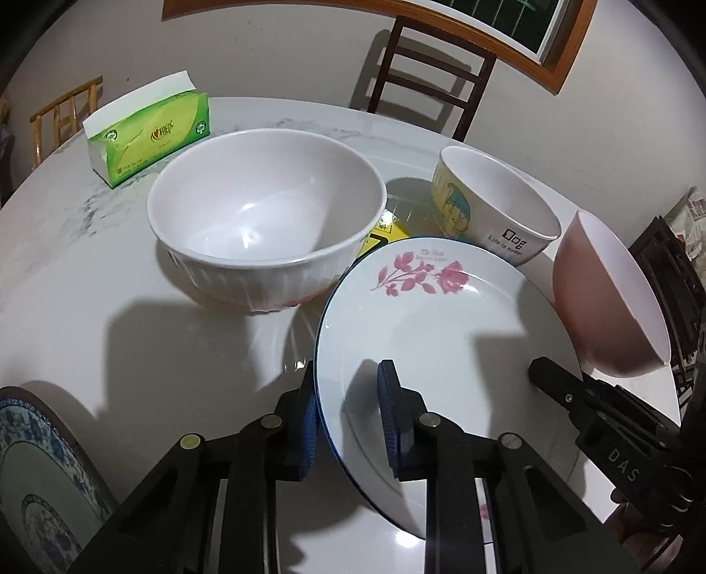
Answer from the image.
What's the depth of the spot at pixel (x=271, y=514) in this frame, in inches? About 1.8 in.
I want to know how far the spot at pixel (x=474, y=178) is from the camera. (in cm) About 21.4 cm.
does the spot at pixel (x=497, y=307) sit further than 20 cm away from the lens No.
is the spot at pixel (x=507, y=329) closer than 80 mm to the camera No.
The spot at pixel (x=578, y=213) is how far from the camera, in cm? About 14.6 cm.
